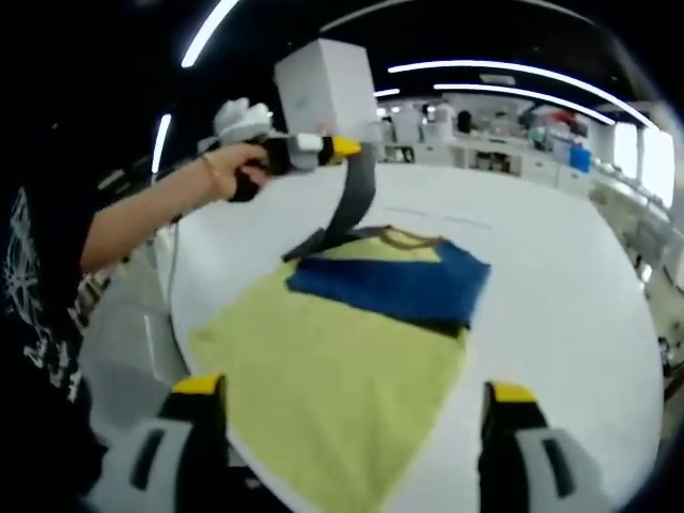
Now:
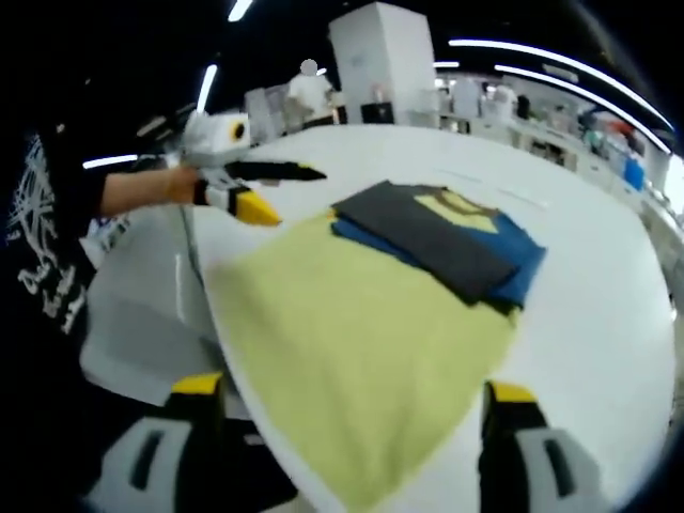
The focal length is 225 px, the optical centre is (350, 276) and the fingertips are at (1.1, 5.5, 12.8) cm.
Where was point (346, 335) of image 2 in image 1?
[311, 378]
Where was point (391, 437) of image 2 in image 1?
[366, 457]
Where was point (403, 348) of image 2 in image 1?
[363, 382]
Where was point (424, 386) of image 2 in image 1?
[387, 412]
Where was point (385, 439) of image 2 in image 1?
[360, 459]
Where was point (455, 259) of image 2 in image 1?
[401, 293]
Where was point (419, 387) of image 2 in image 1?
[382, 414]
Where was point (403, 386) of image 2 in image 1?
[368, 413]
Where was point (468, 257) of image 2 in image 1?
[413, 289]
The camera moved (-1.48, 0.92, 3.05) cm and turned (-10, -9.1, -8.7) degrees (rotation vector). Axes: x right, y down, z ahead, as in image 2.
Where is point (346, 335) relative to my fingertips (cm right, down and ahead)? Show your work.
Match in image 1: (311, 378)
Lens distortion: small
Without the rotation = (311, 378) rotated by (10, 9.1, 8.7) degrees = (337, 329)
Parallax in x = 337 − 346 = -9 px, too small to triangulate
Depth by eye ≈ 21.7 cm
Right of the camera = (x − centre x) × depth / focal length = (346 − 350) × 21.7 / 225 = -0.4 cm
Down from the camera = (y − centre y) × depth / focal length = (335 − 276) × 21.7 / 225 = 5.7 cm
From the fingertips = (right, down, depth) − fingertips = (-0.4, 5.7, 21.7) − (1.1, 5.5, 12.8) = (-1.5, 0.2, 8.9) cm
Is that point where the fingertips would close? no
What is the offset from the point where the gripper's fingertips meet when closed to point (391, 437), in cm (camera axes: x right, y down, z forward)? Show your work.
Match in image 1: (366, 457)
Lens distortion: too large to triangulate
Depth by eye ≈ 14.0 cm
Right of the camera ≈ 3.2 cm
Down from the camera ≈ 12.5 cm
From the fingertips = (right, down, depth) − fingertips = (3.2, 12.5, 14.0) − (1.1, 5.5, 12.8) = (2.1, 7.0, 1.2) cm
Is that point where the fingertips would close? no
